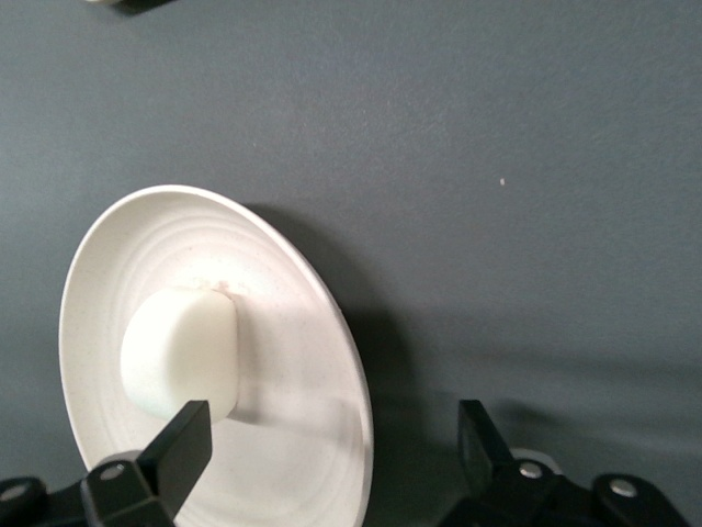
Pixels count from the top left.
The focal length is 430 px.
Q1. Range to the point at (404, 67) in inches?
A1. About 6.3 in.

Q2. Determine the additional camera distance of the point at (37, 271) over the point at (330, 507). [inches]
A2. About 4.1 in.

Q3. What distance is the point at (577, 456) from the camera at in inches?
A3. About 5.8 in.

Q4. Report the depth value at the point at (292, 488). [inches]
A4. About 7.8 in.

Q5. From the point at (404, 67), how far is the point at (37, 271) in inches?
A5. About 10.9 in.

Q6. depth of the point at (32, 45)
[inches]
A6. About 10.3 in.

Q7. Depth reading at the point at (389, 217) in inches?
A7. About 6.6 in.

